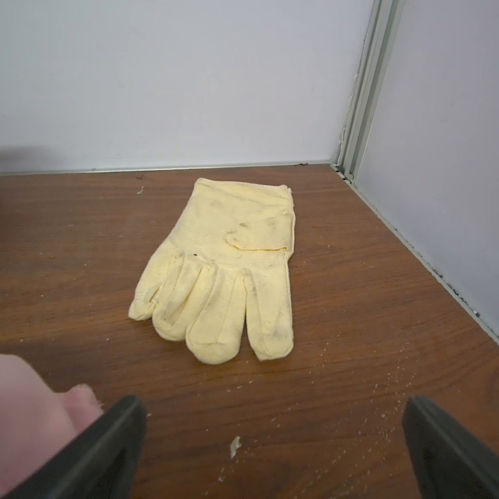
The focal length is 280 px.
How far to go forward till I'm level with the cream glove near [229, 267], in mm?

169 millimeters

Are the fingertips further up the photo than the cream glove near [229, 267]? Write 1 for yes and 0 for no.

0

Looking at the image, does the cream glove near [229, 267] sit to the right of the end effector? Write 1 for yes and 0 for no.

0

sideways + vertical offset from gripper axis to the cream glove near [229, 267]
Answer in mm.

left by 34 millimeters, then down by 44 millimeters

